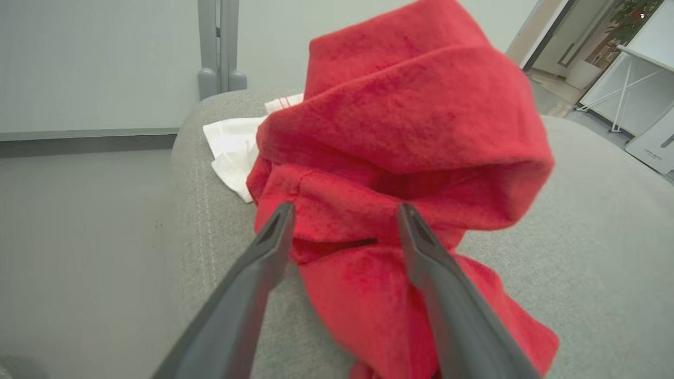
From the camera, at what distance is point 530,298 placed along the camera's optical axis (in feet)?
0.632

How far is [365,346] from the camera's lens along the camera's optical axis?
0.354 ft

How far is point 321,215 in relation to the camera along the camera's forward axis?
12.6 cm

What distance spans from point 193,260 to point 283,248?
0.484 feet

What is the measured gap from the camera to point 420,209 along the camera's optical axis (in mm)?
110

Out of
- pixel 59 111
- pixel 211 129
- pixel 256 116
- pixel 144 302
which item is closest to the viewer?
pixel 211 129

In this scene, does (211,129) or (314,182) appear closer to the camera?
(314,182)

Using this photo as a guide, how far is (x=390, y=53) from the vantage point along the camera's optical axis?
4.19 inches

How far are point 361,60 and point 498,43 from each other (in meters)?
1.037

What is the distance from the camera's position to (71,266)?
0.433m

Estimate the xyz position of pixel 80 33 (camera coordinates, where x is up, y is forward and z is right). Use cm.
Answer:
(29.0, 45.2, -47.7)

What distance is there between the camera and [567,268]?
0.749ft

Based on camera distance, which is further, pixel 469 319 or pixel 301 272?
pixel 301 272

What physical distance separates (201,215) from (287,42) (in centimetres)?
54.7

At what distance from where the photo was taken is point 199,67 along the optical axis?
0.582 metres

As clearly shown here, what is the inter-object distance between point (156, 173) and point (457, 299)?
0.732 meters

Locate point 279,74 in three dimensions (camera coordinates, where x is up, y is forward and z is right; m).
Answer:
(0.294, 0.664, -0.147)

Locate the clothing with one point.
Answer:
[410,116]
